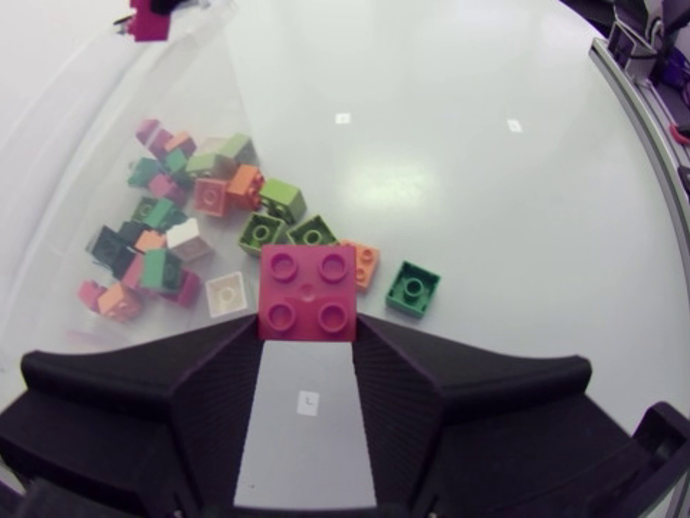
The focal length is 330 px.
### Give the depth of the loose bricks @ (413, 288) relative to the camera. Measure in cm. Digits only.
24.0

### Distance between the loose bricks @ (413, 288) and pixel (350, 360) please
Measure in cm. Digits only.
7.1

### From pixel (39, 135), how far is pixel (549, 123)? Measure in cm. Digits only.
53.8

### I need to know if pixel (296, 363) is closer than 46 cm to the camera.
Yep

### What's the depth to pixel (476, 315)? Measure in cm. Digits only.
24.0

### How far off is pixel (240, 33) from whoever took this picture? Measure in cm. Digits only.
45.0

